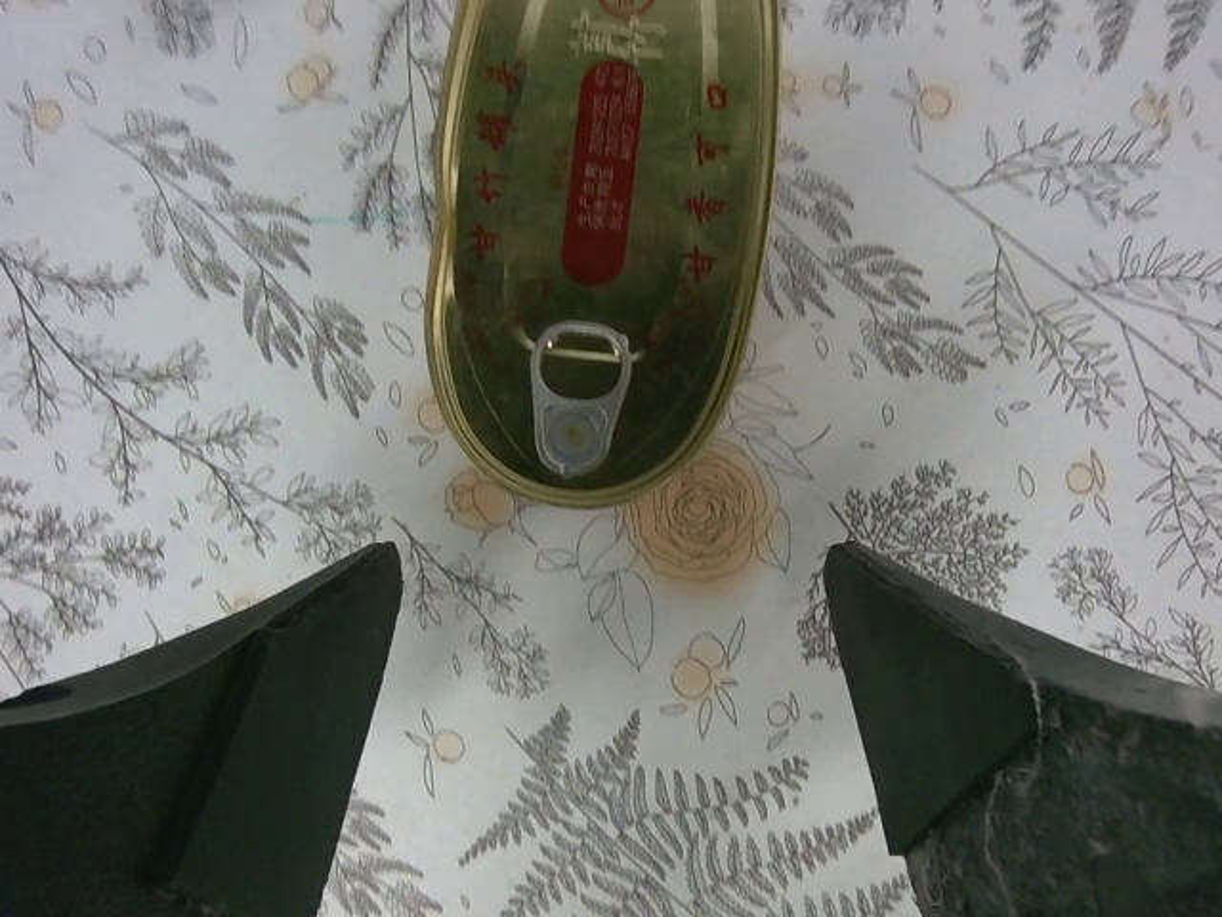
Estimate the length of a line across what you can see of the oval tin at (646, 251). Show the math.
Physical size ~ 6.9 cm
Opposite edges: (437, 241), (763, 258)
Apparent size = sqrt((763 - 437)**2 + (258 - 241)**2) = 326 px
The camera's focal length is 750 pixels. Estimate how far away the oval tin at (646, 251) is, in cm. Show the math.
Distance from the camera = focal length * physical size / apparent size = 750 * 6.9 / 326 = 15.9 cm
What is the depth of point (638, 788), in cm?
19.4
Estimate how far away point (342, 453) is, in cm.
20.0
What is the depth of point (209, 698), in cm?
8.1
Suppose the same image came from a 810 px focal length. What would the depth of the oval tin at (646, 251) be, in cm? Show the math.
Distance from the camera = focal length * physical size / apparent size = 810 * 6.9 / 326 = 17.1 cm
